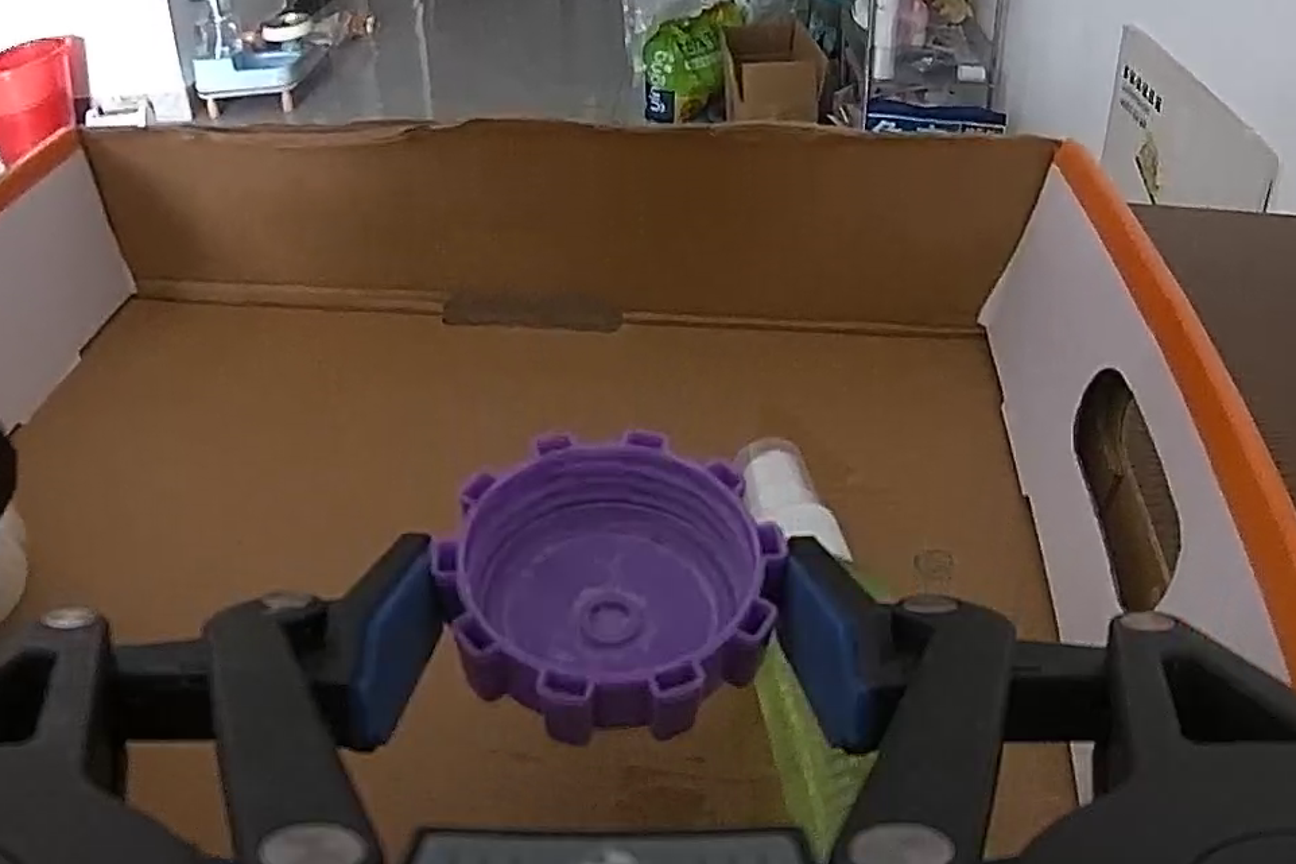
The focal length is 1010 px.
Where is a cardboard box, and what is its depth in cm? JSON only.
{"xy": [776, 68], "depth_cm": 194.8}
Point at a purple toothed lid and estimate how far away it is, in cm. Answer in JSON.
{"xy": [610, 580], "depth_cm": 13.8}
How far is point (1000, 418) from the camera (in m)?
0.270
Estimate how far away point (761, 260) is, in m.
0.301
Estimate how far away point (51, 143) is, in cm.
29.4
